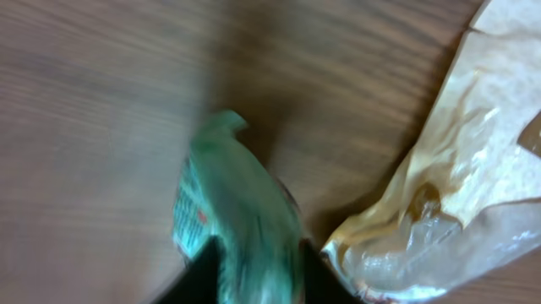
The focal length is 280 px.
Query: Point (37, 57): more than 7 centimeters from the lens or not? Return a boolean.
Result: True
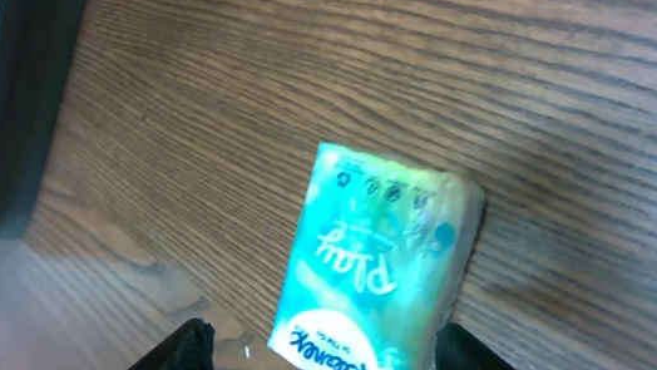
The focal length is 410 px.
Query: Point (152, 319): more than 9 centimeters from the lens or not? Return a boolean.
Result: True
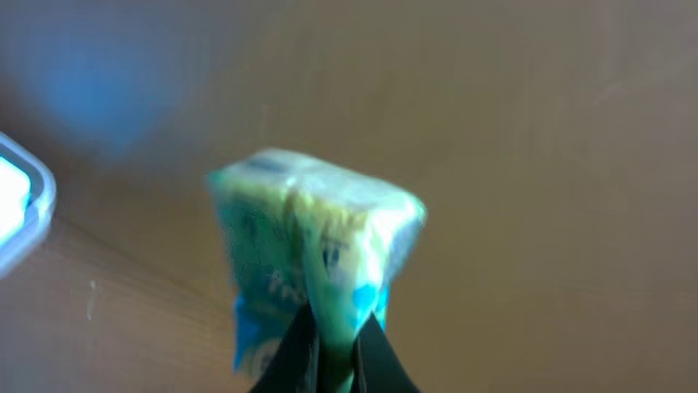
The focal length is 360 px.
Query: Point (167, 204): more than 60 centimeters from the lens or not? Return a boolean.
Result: False
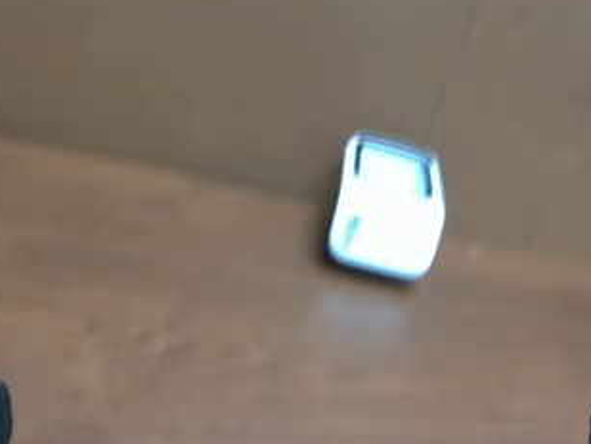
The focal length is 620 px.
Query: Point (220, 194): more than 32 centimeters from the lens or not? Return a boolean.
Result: True
